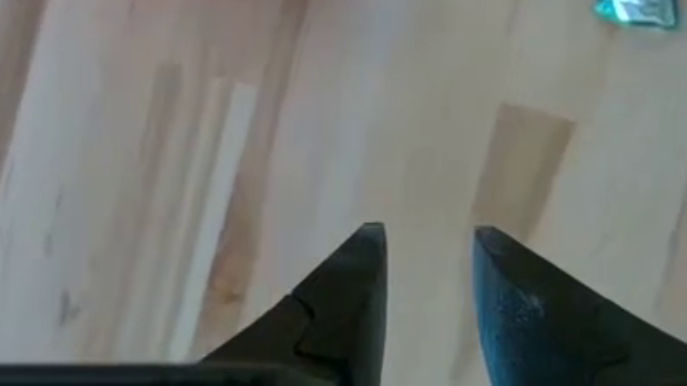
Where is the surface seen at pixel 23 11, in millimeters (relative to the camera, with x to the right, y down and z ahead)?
(-124, -71, 223)

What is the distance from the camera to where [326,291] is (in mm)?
78

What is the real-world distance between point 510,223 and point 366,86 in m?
0.079

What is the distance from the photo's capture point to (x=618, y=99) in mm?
215

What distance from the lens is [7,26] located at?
22.3 cm

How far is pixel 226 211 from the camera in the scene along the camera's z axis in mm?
224

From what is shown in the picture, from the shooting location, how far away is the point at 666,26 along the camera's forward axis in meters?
0.209

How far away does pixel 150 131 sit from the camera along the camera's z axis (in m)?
0.224

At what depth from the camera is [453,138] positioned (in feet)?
0.718

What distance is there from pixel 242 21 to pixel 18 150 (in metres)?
0.100

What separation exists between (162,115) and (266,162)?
44mm

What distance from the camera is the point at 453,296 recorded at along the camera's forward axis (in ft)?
0.732

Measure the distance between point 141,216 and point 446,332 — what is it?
12.8 centimetres

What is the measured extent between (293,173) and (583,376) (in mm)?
170

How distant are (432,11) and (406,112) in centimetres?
4.1

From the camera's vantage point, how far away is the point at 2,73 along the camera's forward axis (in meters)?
0.224

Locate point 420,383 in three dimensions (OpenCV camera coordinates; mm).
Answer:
(31, 75, 226)

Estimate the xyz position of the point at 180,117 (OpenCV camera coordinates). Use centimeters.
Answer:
(-6.3, -3.0, 22.3)
